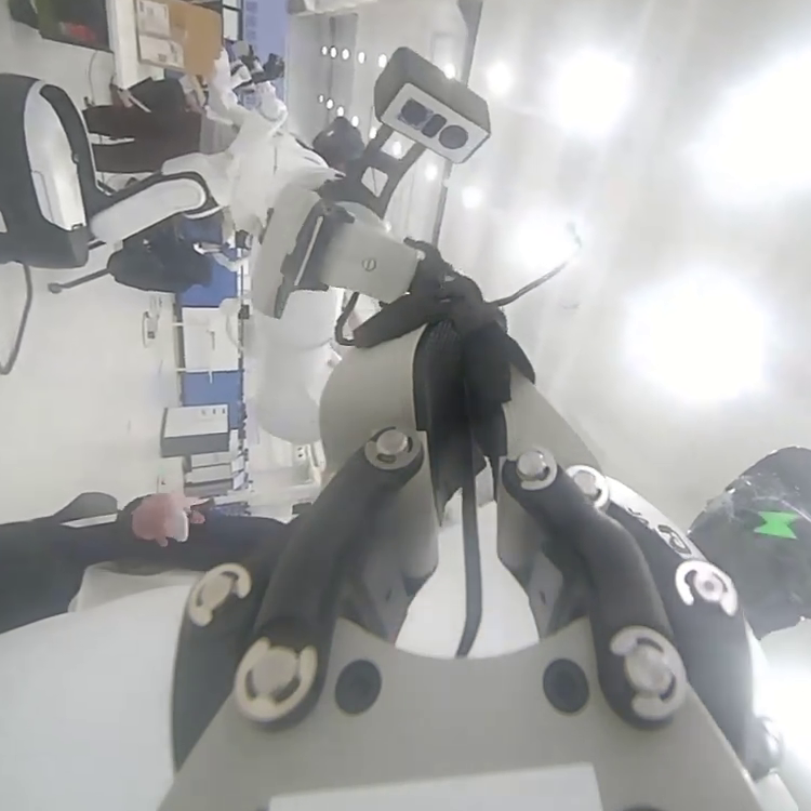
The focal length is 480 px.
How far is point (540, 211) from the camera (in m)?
5.44
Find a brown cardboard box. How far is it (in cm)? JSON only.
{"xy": [177, 35], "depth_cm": 175.5}
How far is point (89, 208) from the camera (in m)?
2.05
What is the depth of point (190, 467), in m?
5.53
